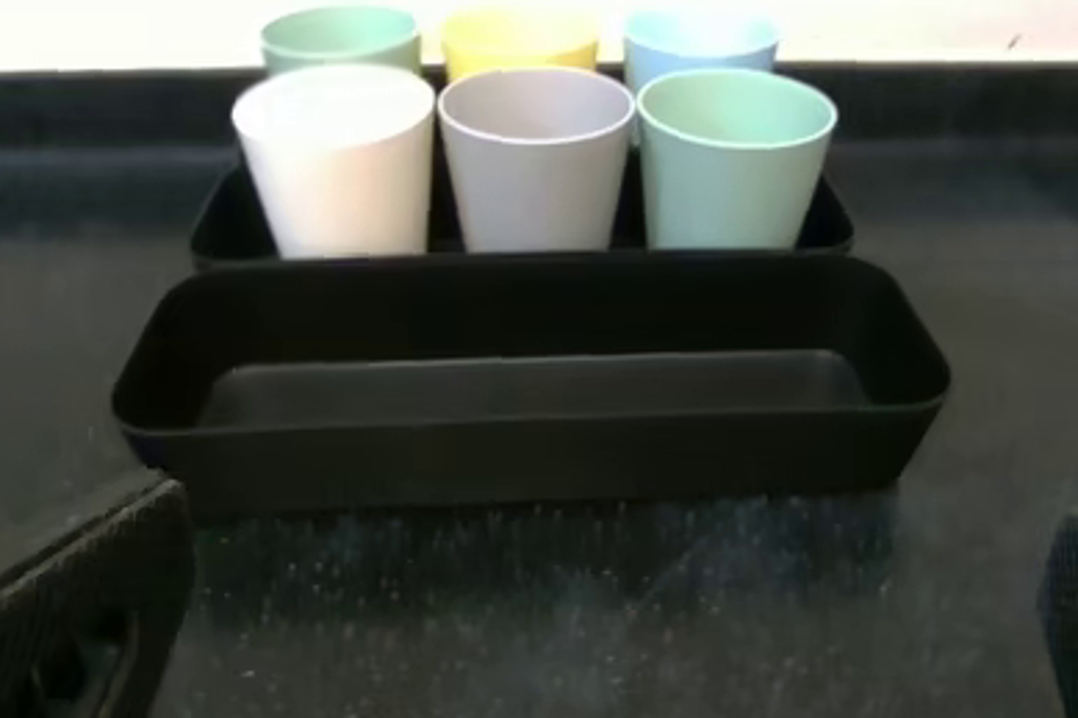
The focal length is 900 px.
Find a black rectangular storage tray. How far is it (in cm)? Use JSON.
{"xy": [444, 378], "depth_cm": 35.4}
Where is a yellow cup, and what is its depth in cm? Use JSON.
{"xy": [494, 34], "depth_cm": 47.5}
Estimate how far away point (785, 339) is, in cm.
36.7
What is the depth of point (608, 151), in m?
0.360
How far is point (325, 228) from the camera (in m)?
0.348
